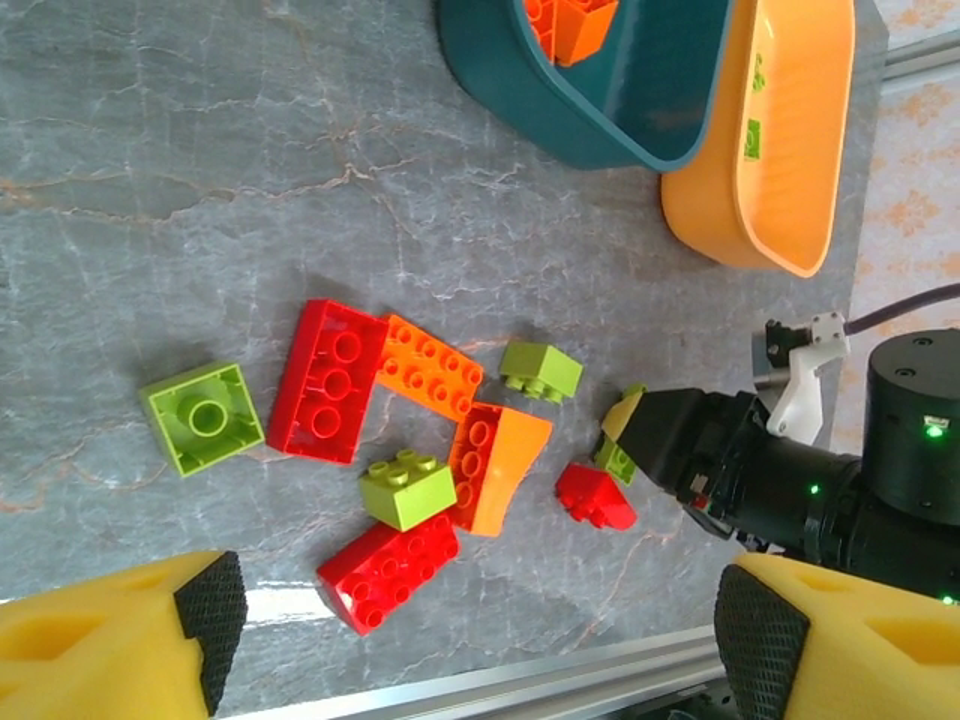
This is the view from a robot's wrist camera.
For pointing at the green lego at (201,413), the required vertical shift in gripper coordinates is down.
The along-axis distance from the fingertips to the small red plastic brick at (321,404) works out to 14 centimeters.
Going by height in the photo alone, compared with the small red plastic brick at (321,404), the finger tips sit lower.
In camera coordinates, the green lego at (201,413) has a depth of 21 centimeters.
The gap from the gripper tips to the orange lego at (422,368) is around 20 centimeters.
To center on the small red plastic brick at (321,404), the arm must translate left.
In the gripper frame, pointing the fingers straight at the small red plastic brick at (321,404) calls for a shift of 6 centimeters left and 5 centimeters down.
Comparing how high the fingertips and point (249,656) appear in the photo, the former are higher.
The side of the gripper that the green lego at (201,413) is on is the left.
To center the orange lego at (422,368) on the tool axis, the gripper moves 3 centimeters left and 6 centimeters down.
